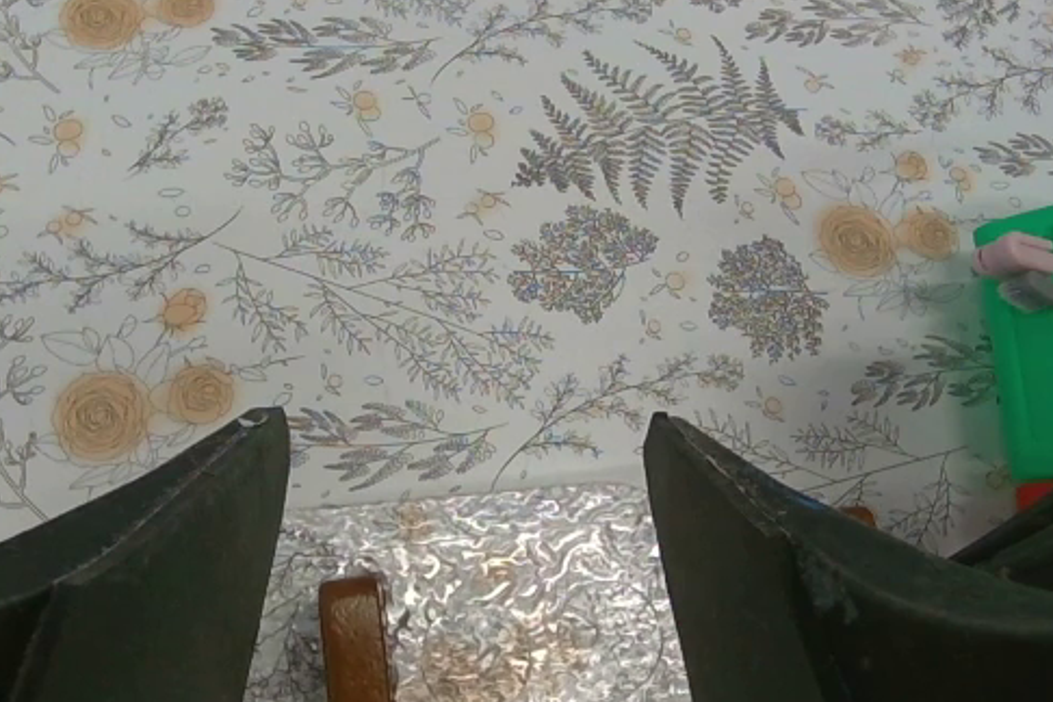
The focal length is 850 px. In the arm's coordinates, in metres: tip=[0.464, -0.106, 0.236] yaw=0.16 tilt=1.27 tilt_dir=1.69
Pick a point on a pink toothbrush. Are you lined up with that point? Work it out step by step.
Pink toothbrush: pixel (1019, 252)
Spot straight below the gripper: (406, 573)
Gap right in the picture ≈ 0.251 m
Gap up in the picture ≈ 0.127 m
Picture right, in the arm's axes = (cos(yaw), sin(yaw)) = (cos(0.16), sin(0.16)) = (0.987, 0.159)
Picture up, in the arm's axes = (-sin(yaw), cos(yaw)) = (-0.159, 0.987)
Move = gap right × picture right + gap up × picture up = 0.251 × (0.987, 0.159) + 0.127 × (-0.159, 0.987) = (0.228, 0.165) m
Goal = tip + move = (0.464, -0.106) + (0.228, 0.165) = (0.692, 0.059) m
Distance to move = √(0.228² + 0.165²) = 0.281 m
Lined up (within 0.02 m)? 0.281 ≥ 0.02, so no
